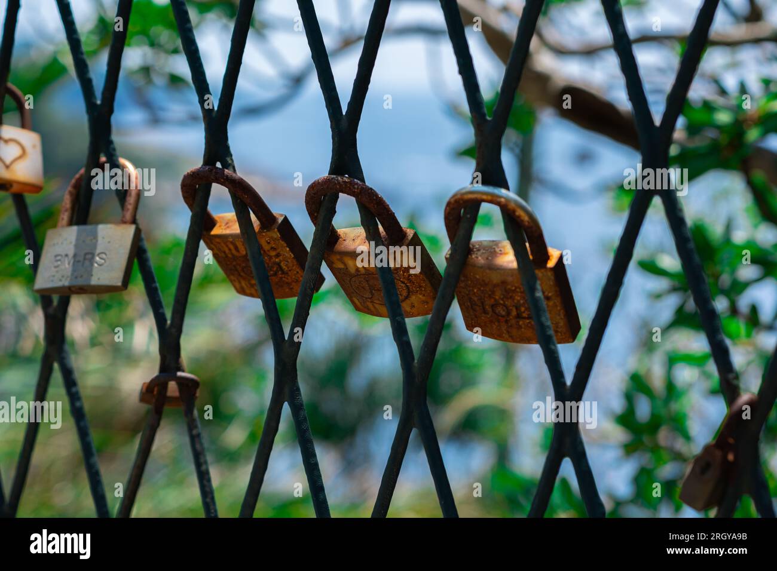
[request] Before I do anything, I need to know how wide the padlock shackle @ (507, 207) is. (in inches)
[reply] My estimate is 1.4 inches.
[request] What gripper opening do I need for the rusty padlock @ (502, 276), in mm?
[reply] It measures about 41 millimeters.
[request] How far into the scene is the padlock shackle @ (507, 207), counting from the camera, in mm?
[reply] Around 385 millimeters.
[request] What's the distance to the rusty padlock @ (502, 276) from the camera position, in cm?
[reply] Its depth is about 40.7 centimeters.
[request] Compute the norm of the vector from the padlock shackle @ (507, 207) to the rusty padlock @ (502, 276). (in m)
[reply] They're about 0.032 meters apart.
